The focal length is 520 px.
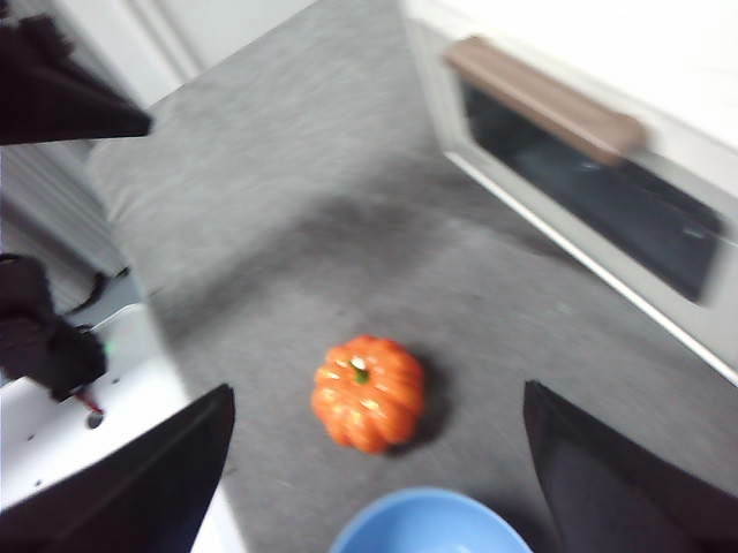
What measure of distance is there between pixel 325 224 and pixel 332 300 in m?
0.093

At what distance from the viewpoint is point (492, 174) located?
446 millimetres

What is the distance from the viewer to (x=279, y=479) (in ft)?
1.321

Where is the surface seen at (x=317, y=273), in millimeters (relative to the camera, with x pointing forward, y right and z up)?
(500, -58, 1)

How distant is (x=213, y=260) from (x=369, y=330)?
0.202 metres

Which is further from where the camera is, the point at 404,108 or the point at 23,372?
the point at 404,108

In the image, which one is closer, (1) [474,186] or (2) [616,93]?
(2) [616,93]

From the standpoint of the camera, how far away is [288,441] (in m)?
0.417

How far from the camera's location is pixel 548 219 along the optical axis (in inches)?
16.17

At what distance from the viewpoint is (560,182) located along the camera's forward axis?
0.358 m

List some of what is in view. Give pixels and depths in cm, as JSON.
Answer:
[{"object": "pumpkin", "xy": [367, 398], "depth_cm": 36.5}, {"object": "steamer", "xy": [577, 128], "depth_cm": 25.6}]

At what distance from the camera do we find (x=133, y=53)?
1356 mm

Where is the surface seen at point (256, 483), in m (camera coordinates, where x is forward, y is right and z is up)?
(0.406, -0.095, -0.163)

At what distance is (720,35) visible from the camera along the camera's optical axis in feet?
0.806

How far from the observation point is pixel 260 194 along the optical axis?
23.00 inches

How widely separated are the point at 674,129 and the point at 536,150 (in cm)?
12.6

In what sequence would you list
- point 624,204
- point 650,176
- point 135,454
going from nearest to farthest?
point 135,454
point 650,176
point 624,204

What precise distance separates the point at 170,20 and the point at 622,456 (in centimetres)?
154.3
